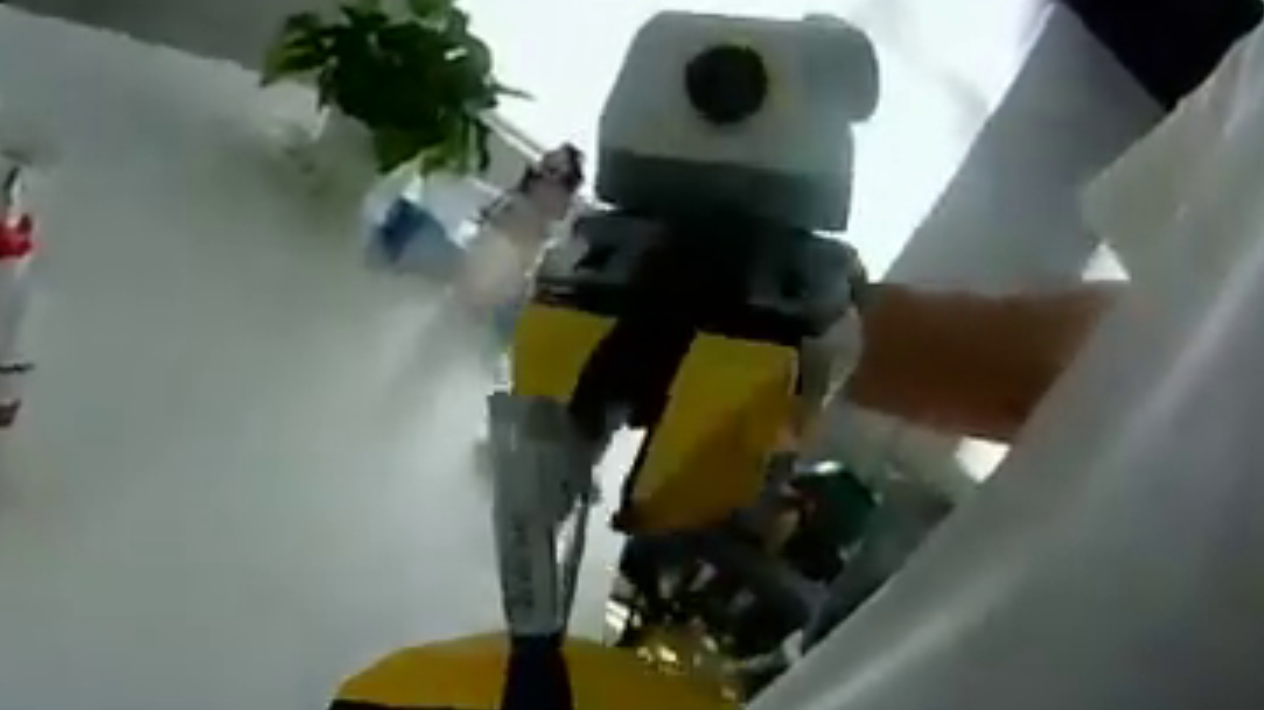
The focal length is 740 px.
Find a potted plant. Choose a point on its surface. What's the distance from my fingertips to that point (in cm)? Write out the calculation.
Where the fingertips would meet: pixel (531, 589), depth ≈ 12.4 cm
Potted plant: pixel (393, 61), depth ≈ 101.4 cm
Ahead = object depth - fingertip depth = 101.4 - 12.4 = 89.0 cm
Right of the fingertips ≈ -21.7 cm
Down from the fingertips ≈ -40.2 cm
Straight-line distance = √(ahead² + right² + down²) = √(89.0² + (-21.7)² + (-40.2)²) = 100.0 cm
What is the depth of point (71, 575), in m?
0.280
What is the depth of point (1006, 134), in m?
2.279
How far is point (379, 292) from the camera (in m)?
0.864
